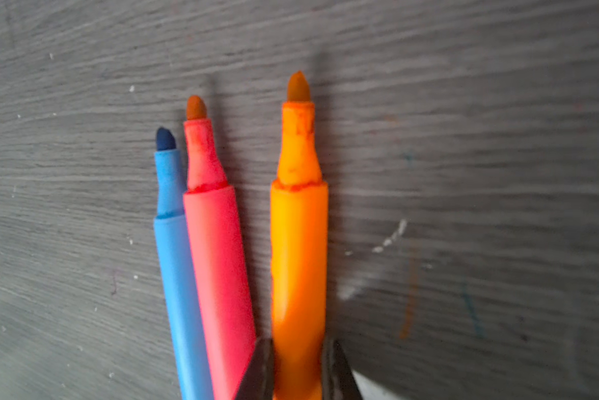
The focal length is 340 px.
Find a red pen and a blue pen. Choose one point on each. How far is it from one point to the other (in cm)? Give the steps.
Red pen: pixel (219, 253), depth ≈ 9.9 cm
Blue pen: pixel (180, 274), depth ≈ 10.7 cm
Difference across the image ≈ 1.6 cm
Depth difference = 10.7 - 9.9 = 0.8 cm
Total distance = √(difference across the image² + depth difference²) = √(1.6² + 0.8²) = 1.8 cm
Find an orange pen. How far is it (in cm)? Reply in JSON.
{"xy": [300, 253], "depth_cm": 8.6}
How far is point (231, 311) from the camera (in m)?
0.10
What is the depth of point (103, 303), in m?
0.15
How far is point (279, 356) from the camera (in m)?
0.09
